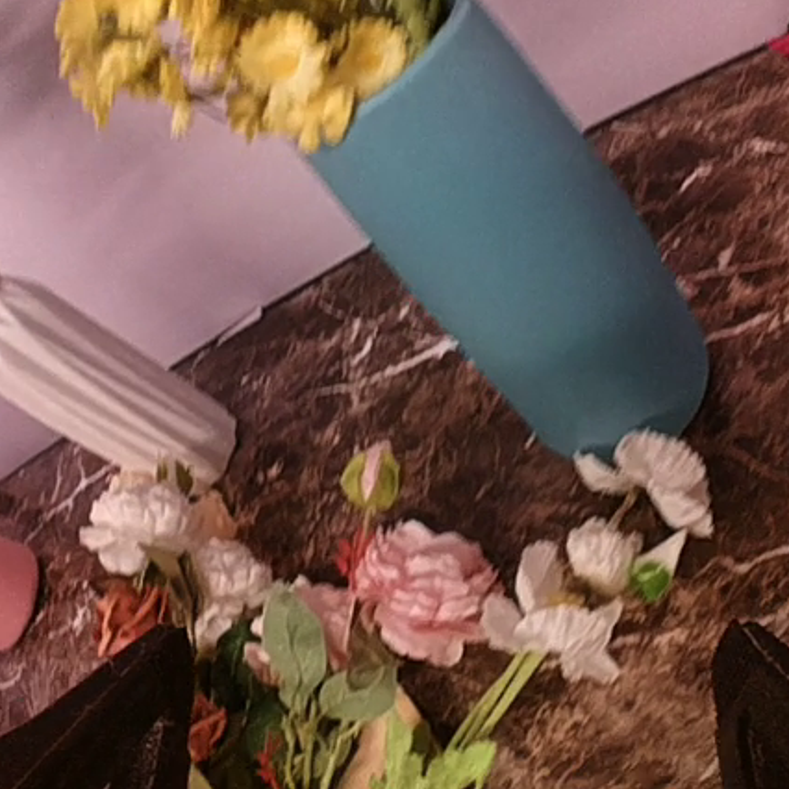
What is the lateral distance, with direction, from the gripper tips to the vase at pixel (478,189)?
=> Right 0.3 in.
With 2 in more along my pointing direction, would I still be short of the vase at pixel (478,189)?
=> Yes.
